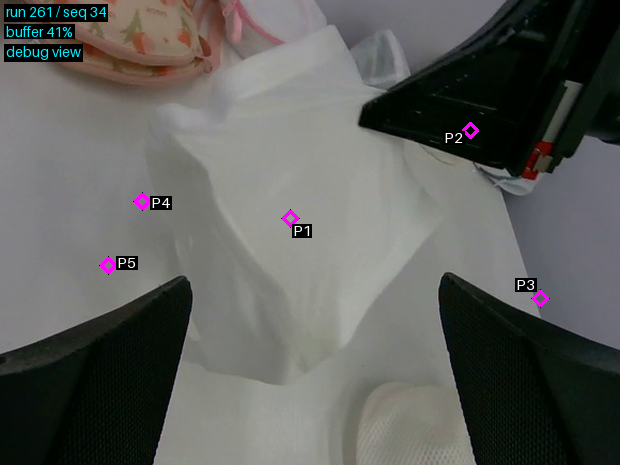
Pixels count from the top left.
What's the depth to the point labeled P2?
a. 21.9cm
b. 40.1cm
a
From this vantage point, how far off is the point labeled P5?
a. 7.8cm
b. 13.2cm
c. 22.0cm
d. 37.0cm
d
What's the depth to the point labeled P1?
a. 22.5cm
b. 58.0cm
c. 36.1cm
a
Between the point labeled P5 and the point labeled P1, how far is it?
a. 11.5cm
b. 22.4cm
b
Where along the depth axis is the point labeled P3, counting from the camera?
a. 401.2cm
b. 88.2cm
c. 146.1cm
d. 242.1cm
b
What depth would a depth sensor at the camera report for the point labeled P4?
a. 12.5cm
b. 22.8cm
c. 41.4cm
c
